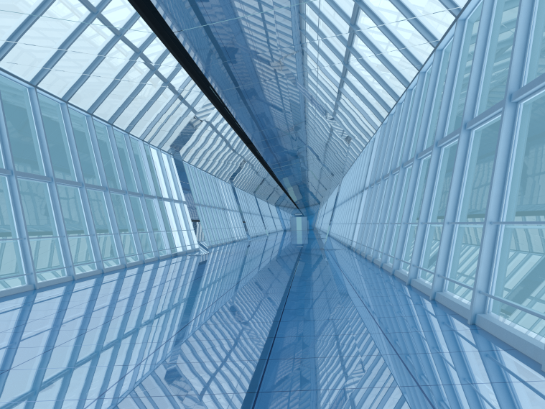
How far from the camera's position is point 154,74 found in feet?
35.9

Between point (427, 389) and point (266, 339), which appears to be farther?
point (266, 339)

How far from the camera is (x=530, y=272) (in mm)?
24530

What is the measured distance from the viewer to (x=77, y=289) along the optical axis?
1231cm

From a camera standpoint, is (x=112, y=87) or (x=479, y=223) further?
(x=112, y=87)

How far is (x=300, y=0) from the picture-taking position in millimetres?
7816

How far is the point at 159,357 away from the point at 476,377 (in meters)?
2.54

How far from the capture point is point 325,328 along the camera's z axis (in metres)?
6.53

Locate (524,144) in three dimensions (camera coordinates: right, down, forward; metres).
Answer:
(10.83, -2.50, 25.95)

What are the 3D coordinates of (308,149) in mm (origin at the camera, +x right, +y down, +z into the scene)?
(1469, -2219, 25330)

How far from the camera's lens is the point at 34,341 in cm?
662

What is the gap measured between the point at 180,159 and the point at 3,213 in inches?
466

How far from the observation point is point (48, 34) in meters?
9.15

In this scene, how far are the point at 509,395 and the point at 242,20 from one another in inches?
229

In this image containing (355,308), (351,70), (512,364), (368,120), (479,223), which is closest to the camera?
(512,364)

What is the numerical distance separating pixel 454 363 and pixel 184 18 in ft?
16.7

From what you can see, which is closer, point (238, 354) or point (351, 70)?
point (238, 354)

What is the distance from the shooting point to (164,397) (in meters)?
4.28

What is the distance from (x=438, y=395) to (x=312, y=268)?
36.4 ft

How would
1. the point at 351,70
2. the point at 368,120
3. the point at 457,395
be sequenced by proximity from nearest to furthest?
the point at 457,395 → the point at 351,70 → the point at 368,120

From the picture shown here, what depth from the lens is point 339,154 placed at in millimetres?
30226

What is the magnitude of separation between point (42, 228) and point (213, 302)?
83.4 feet

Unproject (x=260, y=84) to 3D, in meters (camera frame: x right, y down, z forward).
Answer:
(-0.26, -2.37, 12.15)
